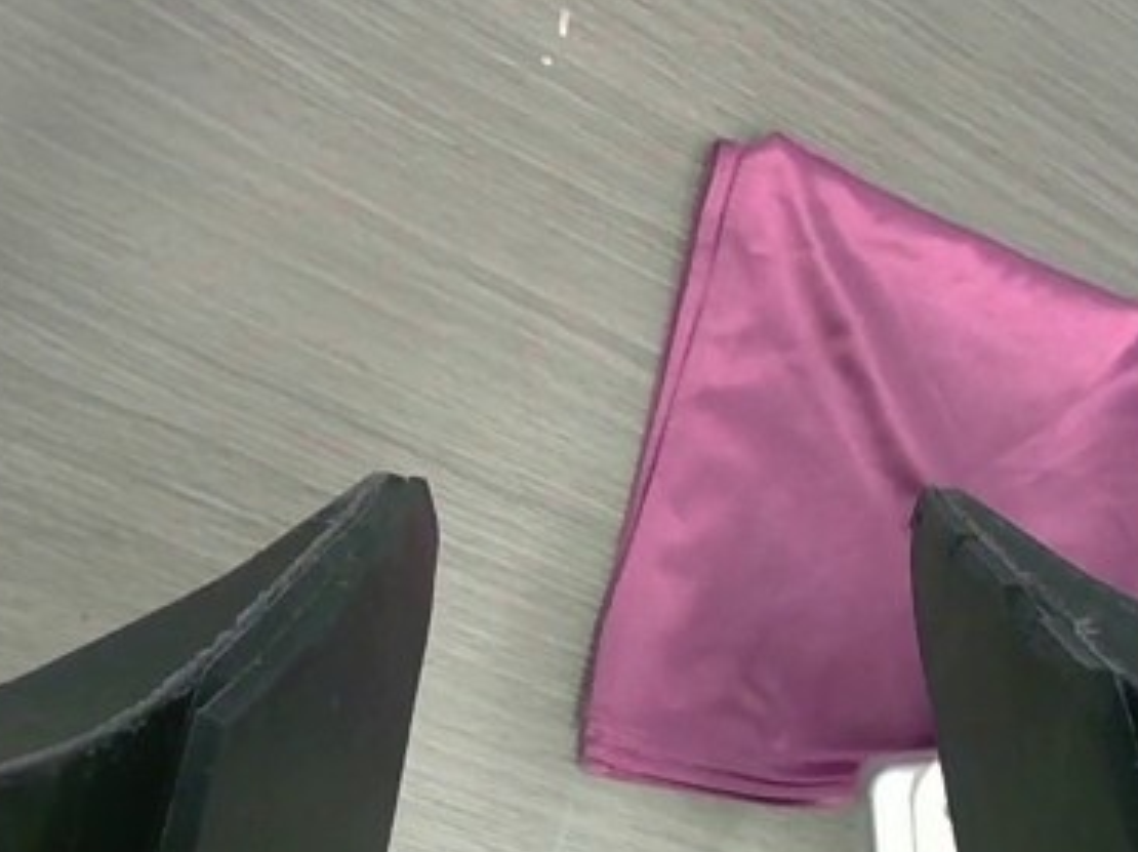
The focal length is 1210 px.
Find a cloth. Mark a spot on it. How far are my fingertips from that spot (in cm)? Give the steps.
Where the fingertips would meet: pixel (667, 514), depth ≈ 14.9 cm
Cloth: pixel (865, 352), depth ≈ 48.3 cm
Ahead = object depth - fingertip depth = 48.3 - 14.9 = 33.4 cm
Right of the fingertips ≈ 7.2 cm
Down from the fingertips ≈ -2.4 cm
Straight-line distance = √(ahead² + right² + down²) = √(33.4² + 7.2² + (-2.4)²) = 34.3 cm
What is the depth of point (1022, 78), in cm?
54.1
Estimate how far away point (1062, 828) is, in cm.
9.3
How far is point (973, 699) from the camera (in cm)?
12.0
